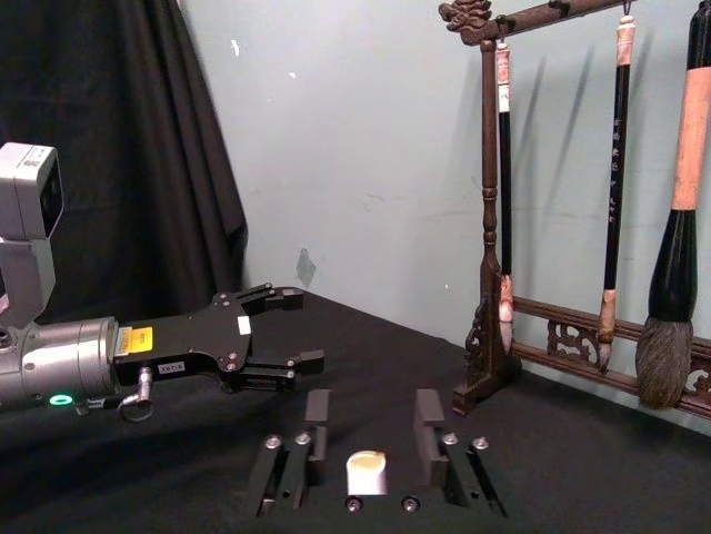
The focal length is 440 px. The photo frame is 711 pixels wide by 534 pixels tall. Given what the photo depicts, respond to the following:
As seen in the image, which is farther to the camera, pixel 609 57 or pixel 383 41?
pixel 383 41

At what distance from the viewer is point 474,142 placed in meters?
0.461

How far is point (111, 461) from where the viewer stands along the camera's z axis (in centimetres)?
39.5

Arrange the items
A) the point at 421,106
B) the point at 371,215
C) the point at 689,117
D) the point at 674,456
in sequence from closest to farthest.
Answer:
the point at 689,117 < the point at 674,456 < the point at 421,106 < the point at 371,215

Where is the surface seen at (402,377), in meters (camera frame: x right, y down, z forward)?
(0.056, 0.124, 0.491)

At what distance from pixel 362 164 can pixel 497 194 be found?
25.8 cm

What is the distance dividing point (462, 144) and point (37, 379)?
0.429 m

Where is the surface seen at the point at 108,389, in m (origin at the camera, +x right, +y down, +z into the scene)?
(-0.171, 0.086, 0.304)

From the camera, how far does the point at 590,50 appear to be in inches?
13.77

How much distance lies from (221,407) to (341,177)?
363 mm

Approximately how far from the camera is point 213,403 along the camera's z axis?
0.473m

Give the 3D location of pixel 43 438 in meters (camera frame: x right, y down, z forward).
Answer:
(-0.312, 0.173, 0.437)

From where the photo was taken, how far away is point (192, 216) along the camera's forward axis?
0.915m

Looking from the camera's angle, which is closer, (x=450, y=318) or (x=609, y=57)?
(x=609, y=57)

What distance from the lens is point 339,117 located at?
623 millimetres

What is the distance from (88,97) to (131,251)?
29.9cm

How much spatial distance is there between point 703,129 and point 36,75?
0.934m

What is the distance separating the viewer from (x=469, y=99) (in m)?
0.452

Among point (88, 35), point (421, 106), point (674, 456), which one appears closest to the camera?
point (674, 456)

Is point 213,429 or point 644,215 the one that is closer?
point 644,215

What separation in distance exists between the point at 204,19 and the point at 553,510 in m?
0.965

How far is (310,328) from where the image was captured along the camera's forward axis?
64.7cm

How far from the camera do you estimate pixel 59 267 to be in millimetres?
800
